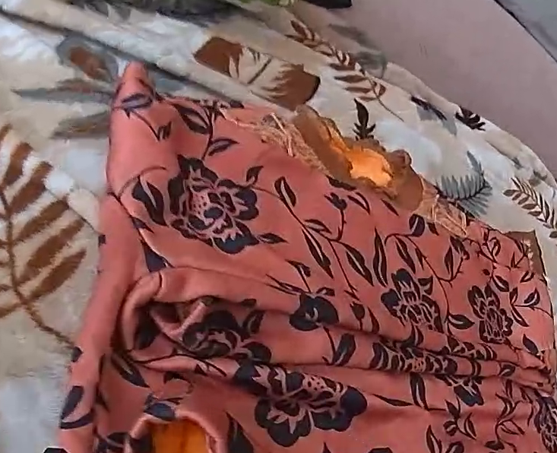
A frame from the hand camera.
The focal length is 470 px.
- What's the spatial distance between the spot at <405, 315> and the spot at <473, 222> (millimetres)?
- 237 millimeters
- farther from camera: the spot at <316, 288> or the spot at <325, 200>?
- the spot at <325, 200>
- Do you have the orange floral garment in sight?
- yes
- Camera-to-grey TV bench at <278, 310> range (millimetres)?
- no grey TV bench in this image
